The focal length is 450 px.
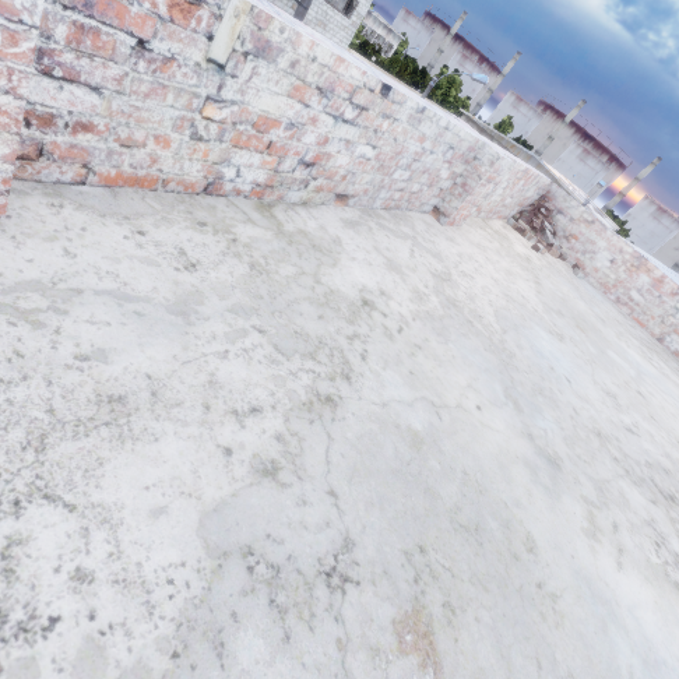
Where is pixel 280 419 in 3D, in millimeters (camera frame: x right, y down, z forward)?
(-191, 258, 1413)

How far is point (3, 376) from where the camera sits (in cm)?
100

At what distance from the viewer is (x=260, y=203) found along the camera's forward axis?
2471 mm

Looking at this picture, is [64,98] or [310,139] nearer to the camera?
[64,98]

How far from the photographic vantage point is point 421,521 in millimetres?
1459

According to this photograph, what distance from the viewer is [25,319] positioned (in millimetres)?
1140

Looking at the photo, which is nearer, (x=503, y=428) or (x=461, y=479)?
(x=461, y=479)

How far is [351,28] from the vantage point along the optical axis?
29213 millimetres

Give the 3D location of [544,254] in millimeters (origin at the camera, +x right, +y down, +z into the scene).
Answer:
(3191, -1313, 7147)

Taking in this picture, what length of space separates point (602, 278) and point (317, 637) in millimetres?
8374

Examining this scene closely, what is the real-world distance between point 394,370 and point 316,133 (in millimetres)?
1344

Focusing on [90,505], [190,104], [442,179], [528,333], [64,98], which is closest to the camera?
[90,505]

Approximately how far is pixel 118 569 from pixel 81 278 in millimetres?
874

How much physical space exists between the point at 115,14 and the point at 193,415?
121 cm

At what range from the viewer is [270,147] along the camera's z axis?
2.23 meters

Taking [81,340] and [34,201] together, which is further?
[34,201]

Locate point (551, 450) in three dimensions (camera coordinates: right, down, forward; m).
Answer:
(1.11, 0.59, 2.39)

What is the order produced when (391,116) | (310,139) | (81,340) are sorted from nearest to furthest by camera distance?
(81,340) < (310,139) < (391,116)

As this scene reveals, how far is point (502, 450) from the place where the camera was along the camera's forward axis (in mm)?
2091

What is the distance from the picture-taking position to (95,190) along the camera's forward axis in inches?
66.7

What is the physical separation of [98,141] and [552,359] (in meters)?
3.30

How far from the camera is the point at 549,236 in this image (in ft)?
25.3

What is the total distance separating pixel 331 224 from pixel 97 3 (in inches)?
68.0
